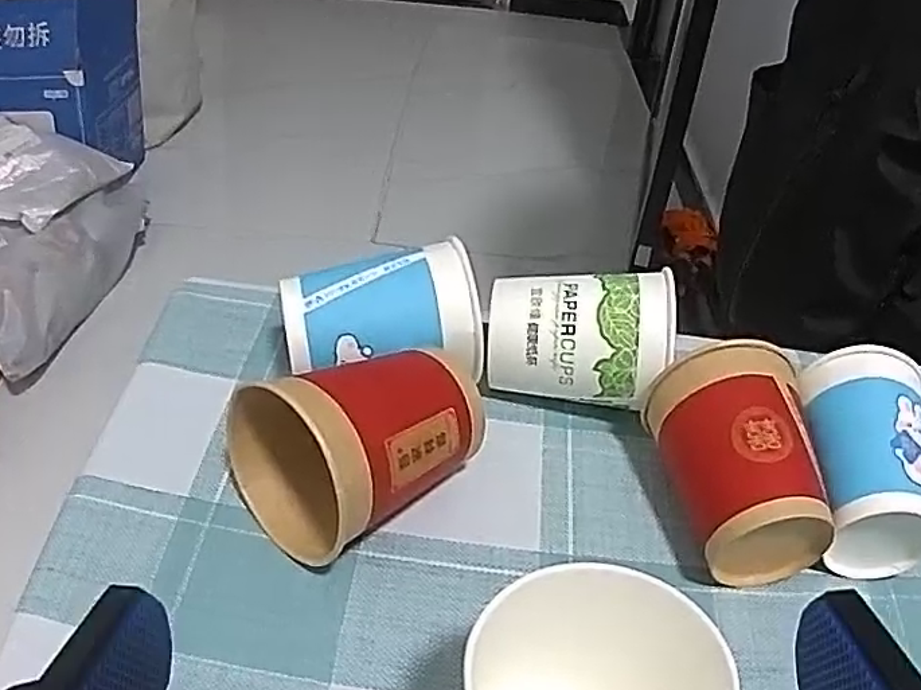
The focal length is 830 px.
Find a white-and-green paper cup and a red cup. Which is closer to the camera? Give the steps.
White-and-green paper cup: pixel (597, 340), depth ≈ 35.7 cm
Red cup: pixel (724, 413), depth ≈ 31.6 cm
Comparison: 31.6 < 35.7
Closer to the camera: red cup
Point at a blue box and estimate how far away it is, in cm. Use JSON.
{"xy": [14, 55], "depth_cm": 103.7}
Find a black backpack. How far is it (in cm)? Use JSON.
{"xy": [896, 140], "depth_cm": 46.9}
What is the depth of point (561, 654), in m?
0.229
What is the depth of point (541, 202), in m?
1.431
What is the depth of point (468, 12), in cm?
229.6
